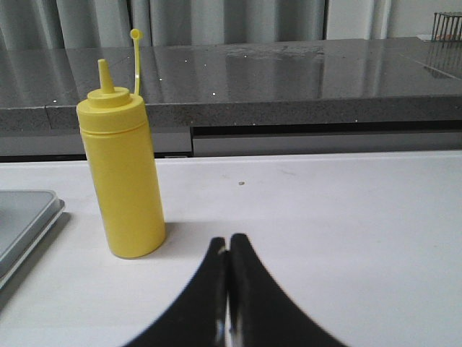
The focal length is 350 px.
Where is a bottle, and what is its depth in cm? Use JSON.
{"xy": [123, 177], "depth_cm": 33.4}
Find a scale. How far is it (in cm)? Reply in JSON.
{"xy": [25, 217], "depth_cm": 39.3}
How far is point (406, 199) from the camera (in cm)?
46.3
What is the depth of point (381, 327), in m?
0.295
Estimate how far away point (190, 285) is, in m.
0.084
